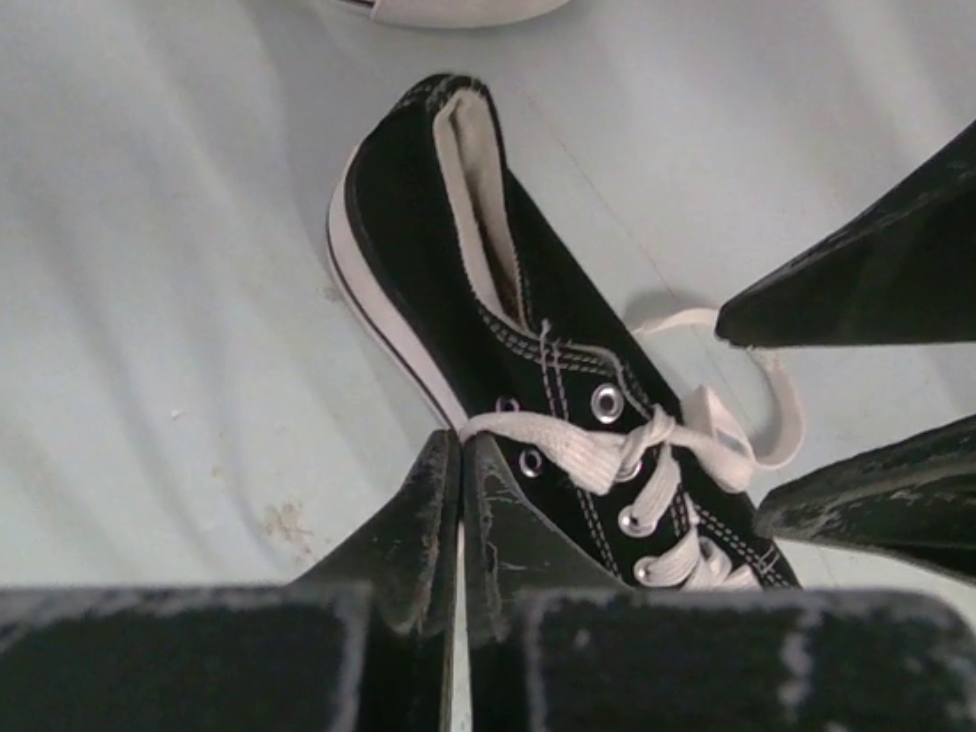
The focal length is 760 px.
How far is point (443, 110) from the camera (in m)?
0.19
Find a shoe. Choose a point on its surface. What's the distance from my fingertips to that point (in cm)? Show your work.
Where the fingertips would meet: at (462, 450), depth ~ 14.9 cm
Shoe: at (466, 286), depth ~ 20.5 cm
Forward = object depth - fingertip depth = 20.5 - 14.9 = 5.6 cm
Right of the fingertips ~ 0.0 cm
Down from the fingertips ~ -3.7 cm
Straight-line distance = sqrt(forward**2 + right**2 + down**2) = sqrt(5.6**2 + 0.0**2 + (-3.7)**2) = 6.7 cm
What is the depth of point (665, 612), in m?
0.03
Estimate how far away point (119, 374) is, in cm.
21.1
